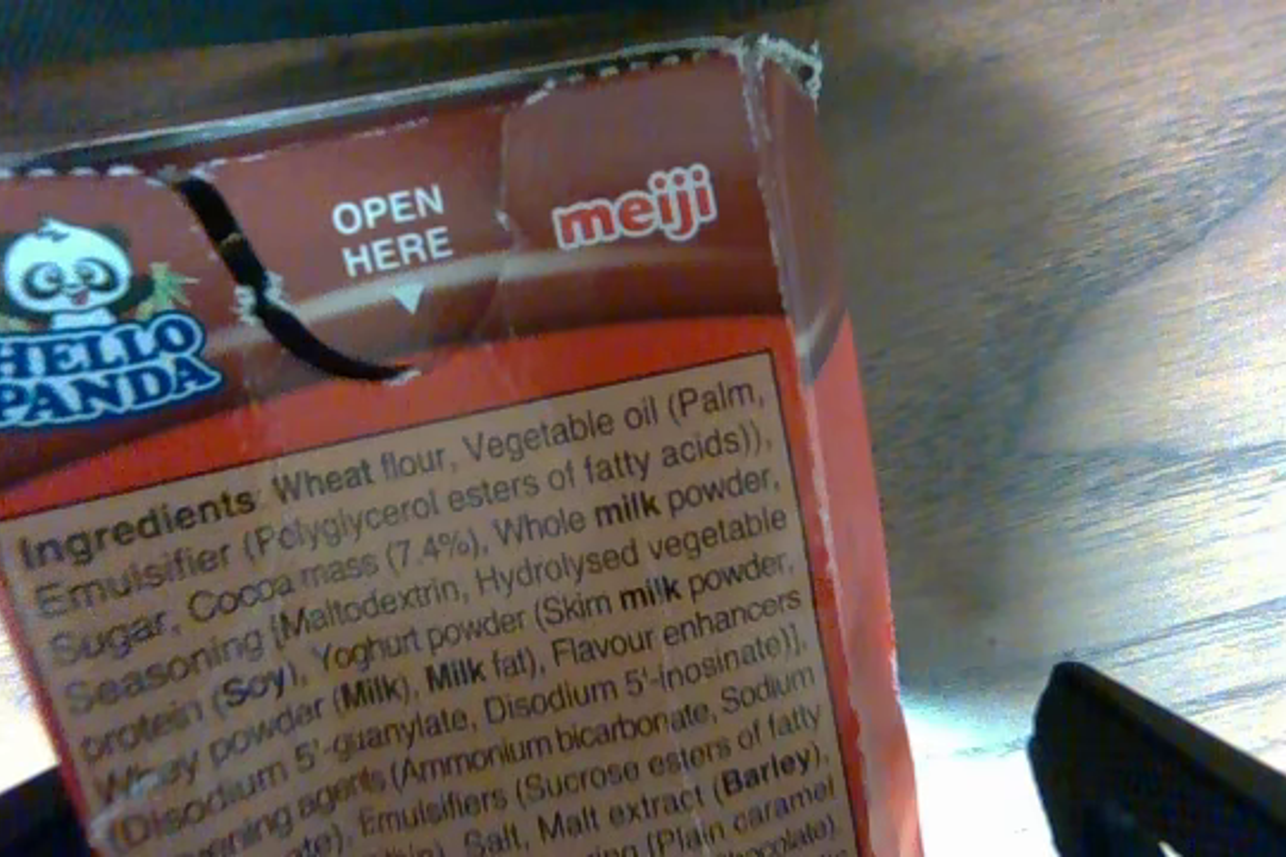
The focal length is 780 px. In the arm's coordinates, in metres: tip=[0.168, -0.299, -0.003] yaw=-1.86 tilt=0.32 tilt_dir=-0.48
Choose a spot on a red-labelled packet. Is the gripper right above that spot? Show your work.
Red-labelled packet: at (453, 610)
Spot straight below the gripper: (656, 670)
Error right in the picture ≈ -0.017 m
Error up in the picture ≈ 0.025 m
Picture right, in the arm's axes = (cos(yaw), sin(yaw)) = (cos(-1.86), sin(-1.86)) = (-0.285, -0.958)
Picture up, in the arm's axes = (-sin(yaw), cos(yaw)) = (0.958, -0.285)
Move = error right × picture right + error up × picture up = -0.017 × (-0.285, -0.958) + 0.025 × (0.958, -0.285) = (0.029, 0.009) m
New position = tip + move = (0.168, -0.299) + (0.029, 0.009) = (0.197, -0.290) m
Length of the move = √(0.029² + 0.009²) = 0.030 m
Lined up (within 0.02 m)? 0.030 ≥ 0.02, so no
